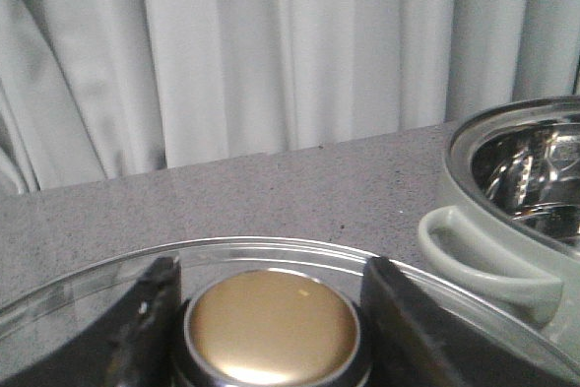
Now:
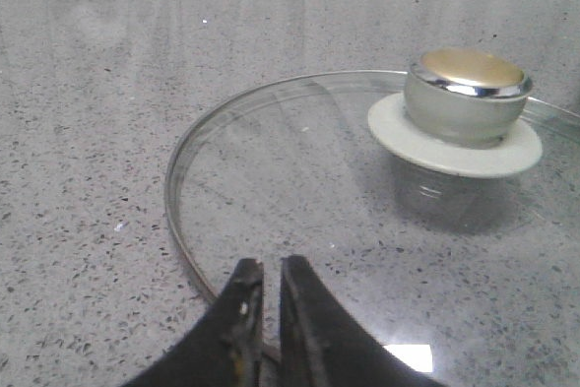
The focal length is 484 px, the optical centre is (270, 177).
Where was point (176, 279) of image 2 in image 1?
out of view
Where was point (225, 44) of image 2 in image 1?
hidden
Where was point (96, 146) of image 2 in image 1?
out of view
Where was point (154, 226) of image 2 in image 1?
out of view
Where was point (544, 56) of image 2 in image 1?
[386, 246]
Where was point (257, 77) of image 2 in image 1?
hidden
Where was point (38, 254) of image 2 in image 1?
out of view
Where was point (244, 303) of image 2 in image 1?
on the gripper
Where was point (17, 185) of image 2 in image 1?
out of view
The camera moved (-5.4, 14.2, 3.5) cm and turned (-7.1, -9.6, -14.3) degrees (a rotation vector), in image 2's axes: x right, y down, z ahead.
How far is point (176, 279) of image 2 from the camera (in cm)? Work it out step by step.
Match in image 1: out of view, so can't triangulate
Depth by eye ≈ 17.7 cm
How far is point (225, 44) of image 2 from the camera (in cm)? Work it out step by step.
Match in image 1: hidden, so can't triangulate
Depth by eye ≈ 38.4 cm
